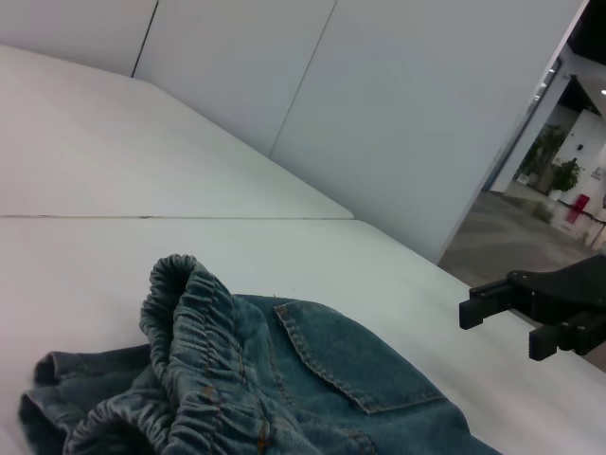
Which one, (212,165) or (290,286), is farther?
(212,165)

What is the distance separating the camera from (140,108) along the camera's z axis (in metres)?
1.033

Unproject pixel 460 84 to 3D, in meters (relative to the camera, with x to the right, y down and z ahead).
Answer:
(0.260, -0.232, 0.924)

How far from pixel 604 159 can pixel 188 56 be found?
442.2 cm

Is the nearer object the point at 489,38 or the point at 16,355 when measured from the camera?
the point at 16,355

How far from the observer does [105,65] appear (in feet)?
3.976

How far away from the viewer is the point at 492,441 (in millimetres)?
474

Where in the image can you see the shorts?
[284,398]

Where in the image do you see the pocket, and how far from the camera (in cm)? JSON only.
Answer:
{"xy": [354, 364], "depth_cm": 42.6}

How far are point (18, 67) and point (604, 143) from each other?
4792 mm

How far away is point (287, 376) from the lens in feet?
1.275

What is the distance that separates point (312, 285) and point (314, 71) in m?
0.569

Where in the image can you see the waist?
(186, 321)

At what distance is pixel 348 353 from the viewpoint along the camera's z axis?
1.421 feet

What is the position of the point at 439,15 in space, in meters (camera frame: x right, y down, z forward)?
(0.230, -0.345, 0.936)

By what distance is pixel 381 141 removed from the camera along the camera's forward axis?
3.270 ft

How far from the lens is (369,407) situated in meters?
0.391

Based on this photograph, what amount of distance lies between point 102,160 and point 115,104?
12.65 inches

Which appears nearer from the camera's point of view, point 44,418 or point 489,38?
point 44,418

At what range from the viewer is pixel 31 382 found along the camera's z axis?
316 millimetres
